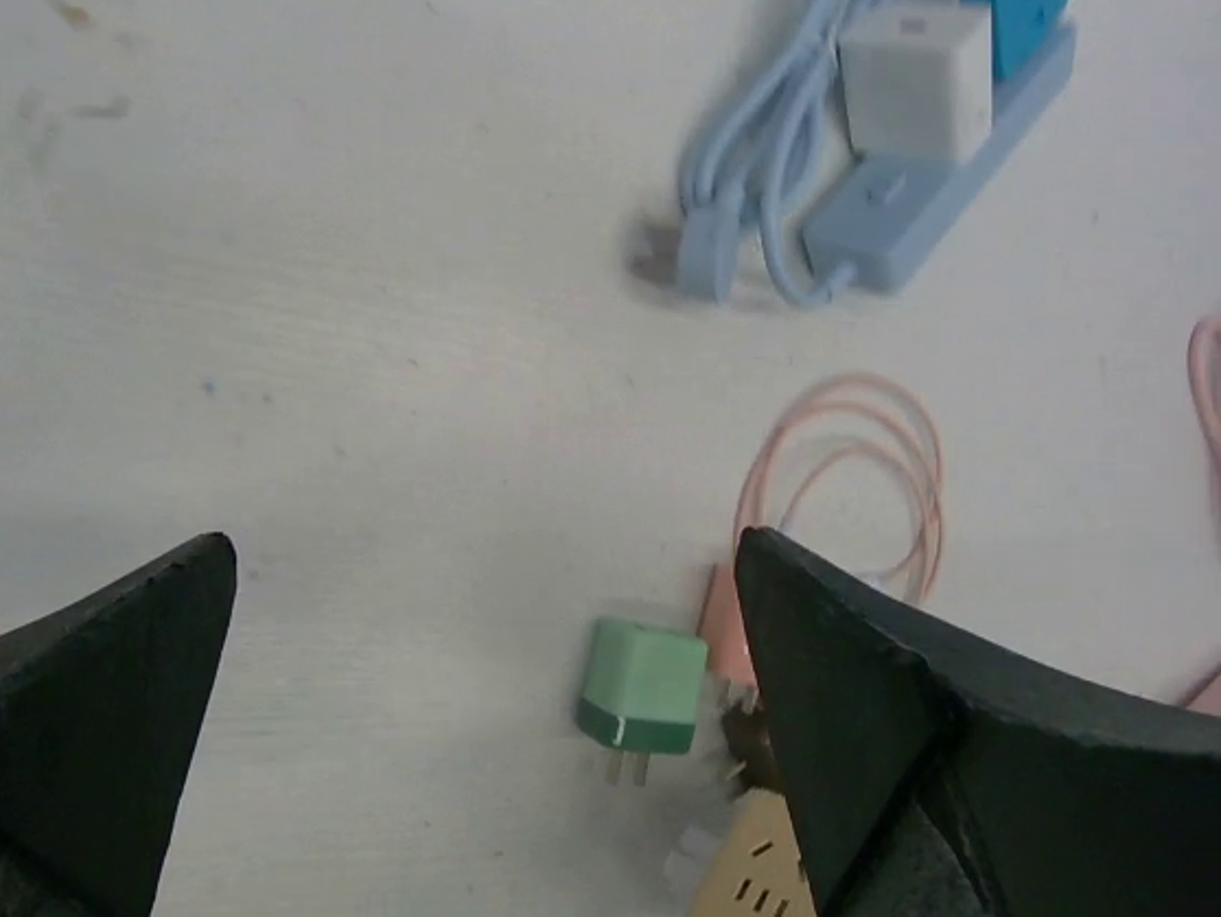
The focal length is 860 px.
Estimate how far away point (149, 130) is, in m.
0.265
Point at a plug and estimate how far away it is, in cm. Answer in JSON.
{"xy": [640, 699], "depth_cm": 31.9}
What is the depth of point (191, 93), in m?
0.270
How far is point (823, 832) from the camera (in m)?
0.107
